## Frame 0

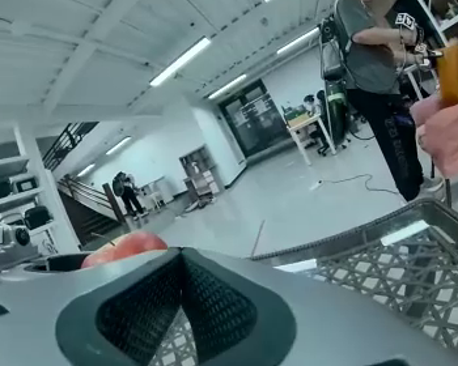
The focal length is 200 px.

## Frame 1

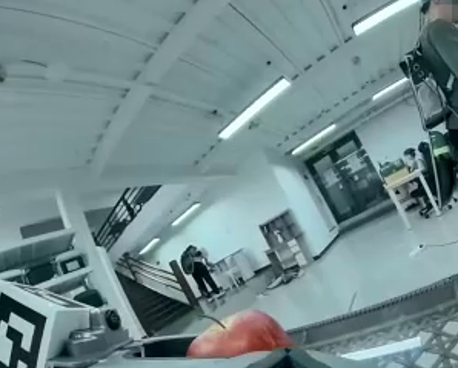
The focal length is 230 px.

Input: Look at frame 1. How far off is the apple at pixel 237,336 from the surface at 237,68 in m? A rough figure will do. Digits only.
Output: 3.3
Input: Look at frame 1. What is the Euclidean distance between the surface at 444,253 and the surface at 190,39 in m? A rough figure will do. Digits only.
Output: 3.1
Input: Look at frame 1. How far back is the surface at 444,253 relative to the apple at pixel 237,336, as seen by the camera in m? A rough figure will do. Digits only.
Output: 1.4
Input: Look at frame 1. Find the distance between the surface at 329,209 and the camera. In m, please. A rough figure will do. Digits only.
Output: 5.1
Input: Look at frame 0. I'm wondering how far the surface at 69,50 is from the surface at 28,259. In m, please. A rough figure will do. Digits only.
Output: 2.9
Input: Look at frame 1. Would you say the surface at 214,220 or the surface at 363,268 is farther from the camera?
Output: surface at 214,220
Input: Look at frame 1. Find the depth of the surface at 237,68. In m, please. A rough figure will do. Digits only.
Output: 3.1
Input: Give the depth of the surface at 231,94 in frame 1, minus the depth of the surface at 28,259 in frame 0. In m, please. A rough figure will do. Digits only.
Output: 3.4
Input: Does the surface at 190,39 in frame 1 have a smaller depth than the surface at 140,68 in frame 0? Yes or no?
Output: Yes.
